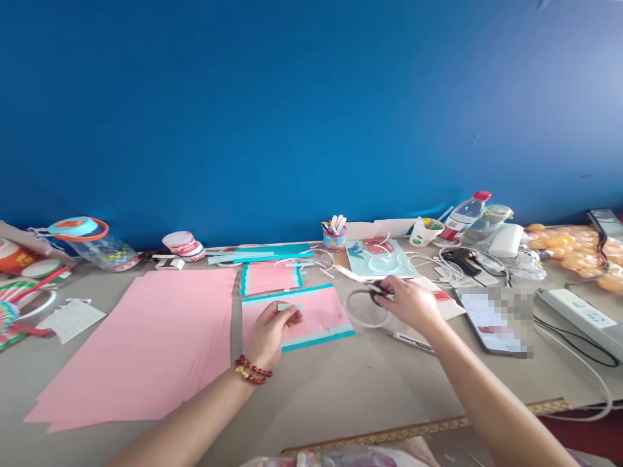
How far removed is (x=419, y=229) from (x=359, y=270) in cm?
23.7

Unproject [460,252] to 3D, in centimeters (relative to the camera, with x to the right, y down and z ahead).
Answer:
(42.1, 7.0, 56.8)

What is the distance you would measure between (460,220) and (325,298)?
0.45 m

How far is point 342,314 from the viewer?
431 millimetres

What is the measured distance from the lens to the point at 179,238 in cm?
50.4

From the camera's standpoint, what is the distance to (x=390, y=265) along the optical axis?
544 millimetres

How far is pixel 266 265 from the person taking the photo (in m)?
0.54

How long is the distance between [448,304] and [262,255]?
1.519 feet

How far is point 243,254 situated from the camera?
564mm

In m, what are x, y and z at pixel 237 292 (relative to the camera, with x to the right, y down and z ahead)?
(-0.172, 0.181, 0.475)

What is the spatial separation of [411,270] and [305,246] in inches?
11.88

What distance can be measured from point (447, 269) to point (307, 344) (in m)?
0.42

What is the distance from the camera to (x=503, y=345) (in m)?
0.38

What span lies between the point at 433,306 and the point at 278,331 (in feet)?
0.85

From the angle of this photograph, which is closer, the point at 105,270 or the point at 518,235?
the point at 105,270

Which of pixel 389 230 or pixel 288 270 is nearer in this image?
pixel 288 270

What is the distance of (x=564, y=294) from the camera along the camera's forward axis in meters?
0.46

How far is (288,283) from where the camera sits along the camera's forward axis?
1.610ft

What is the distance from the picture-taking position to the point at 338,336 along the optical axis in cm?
39.4

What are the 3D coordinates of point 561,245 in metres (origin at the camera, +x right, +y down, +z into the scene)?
(0.706, 0.045, 0.567)
